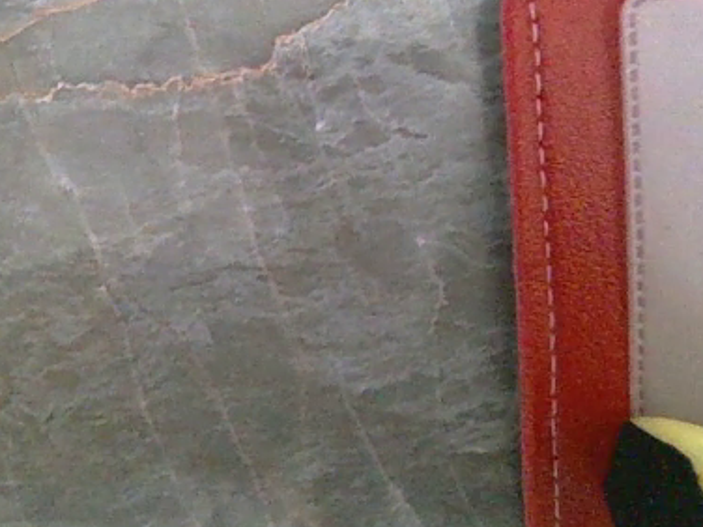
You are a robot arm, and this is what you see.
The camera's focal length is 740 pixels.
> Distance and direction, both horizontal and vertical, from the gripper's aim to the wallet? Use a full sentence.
To line the gripper up with the wallet, it should move 5.3 centimetres right and 4.3 centimetres up.
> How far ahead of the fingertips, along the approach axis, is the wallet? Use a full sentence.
Only counting the approach direction, the wallet is forward of the fingertip plane by 2.1 centimetres.
